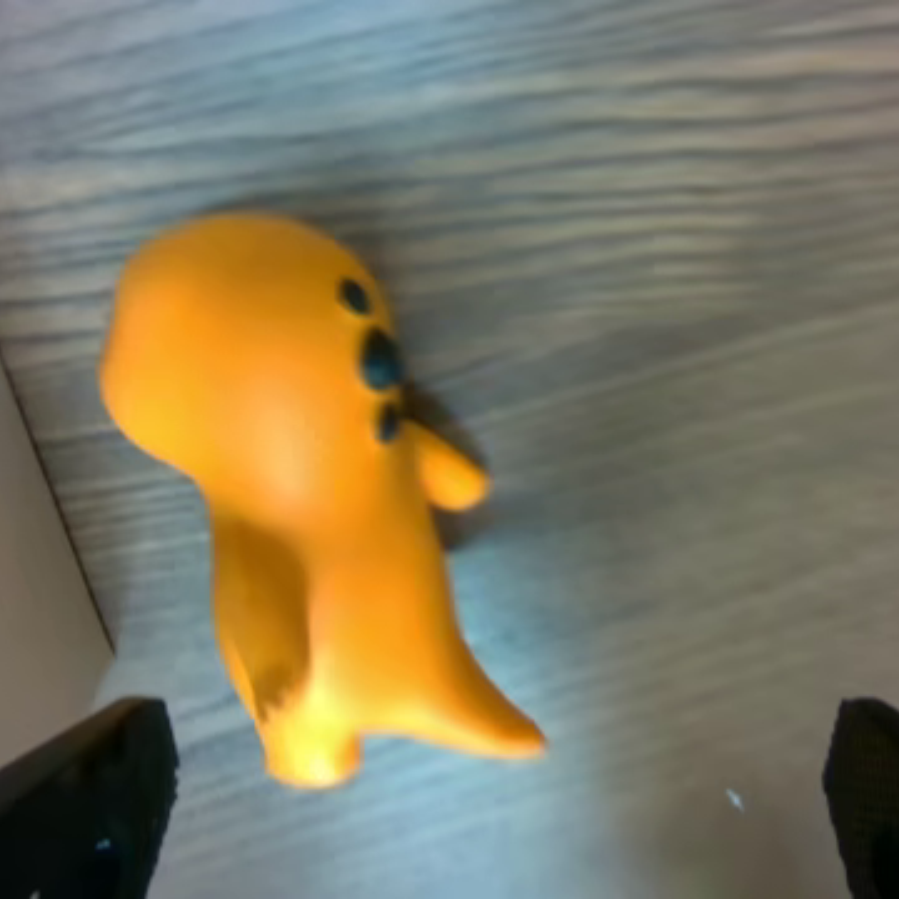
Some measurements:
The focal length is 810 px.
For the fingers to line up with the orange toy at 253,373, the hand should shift 0.047m to the left.
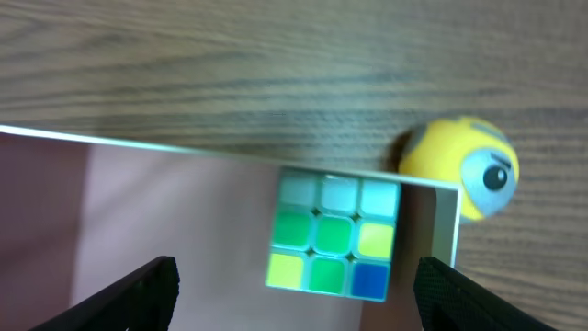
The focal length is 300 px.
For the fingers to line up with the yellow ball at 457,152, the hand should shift 0.079m to the right.
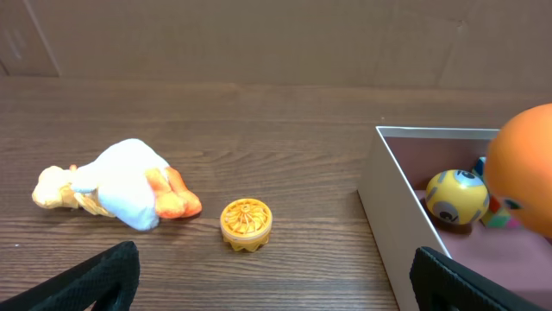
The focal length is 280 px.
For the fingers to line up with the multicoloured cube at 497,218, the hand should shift 0.238m to the right.
